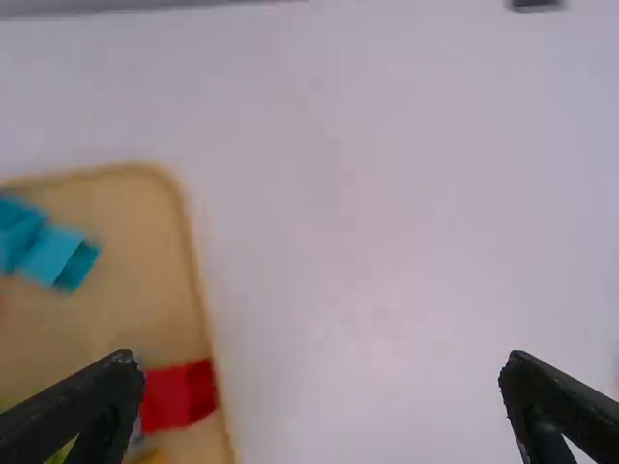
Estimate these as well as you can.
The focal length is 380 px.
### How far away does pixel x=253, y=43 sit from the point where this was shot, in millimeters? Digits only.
299

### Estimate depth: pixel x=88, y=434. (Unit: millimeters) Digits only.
81

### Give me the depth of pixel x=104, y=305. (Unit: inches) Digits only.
9.2

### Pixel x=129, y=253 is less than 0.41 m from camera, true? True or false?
true

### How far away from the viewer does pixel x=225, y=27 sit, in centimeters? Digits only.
29.8

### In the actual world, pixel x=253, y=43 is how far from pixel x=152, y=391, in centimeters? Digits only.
25.9

